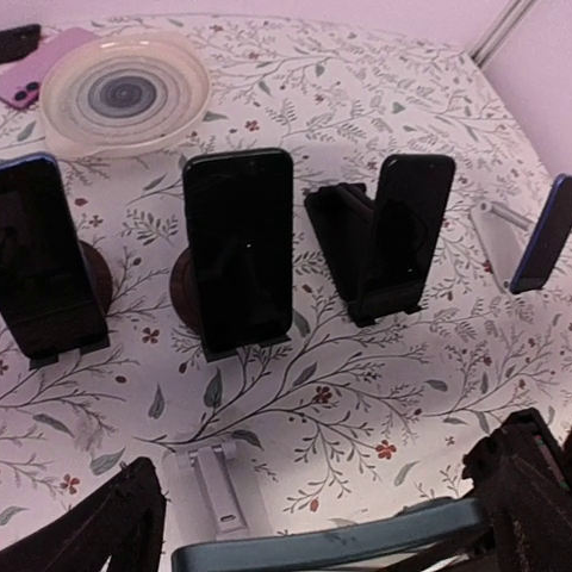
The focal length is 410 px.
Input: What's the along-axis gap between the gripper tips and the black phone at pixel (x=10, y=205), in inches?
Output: 4.6 inches or so.
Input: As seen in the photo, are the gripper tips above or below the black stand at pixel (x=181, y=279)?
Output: In the photo, the gripper tips are below the black stand at pixel (x=181, y=279).
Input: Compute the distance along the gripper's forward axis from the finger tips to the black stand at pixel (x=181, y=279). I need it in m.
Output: Around 0.221 metres forward.
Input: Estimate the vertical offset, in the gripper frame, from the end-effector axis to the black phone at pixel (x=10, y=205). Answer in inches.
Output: You'd move 1.9 inches up.
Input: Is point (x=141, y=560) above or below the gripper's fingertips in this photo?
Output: In the photo, point (x=141, y=560) is below the gripper's fingertips.
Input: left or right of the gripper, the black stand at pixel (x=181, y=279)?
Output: Left!
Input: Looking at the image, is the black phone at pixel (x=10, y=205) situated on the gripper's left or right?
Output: From what I can see, left.
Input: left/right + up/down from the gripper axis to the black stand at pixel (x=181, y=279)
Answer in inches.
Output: Shift 4.7 inches left and 1.9 inches down.
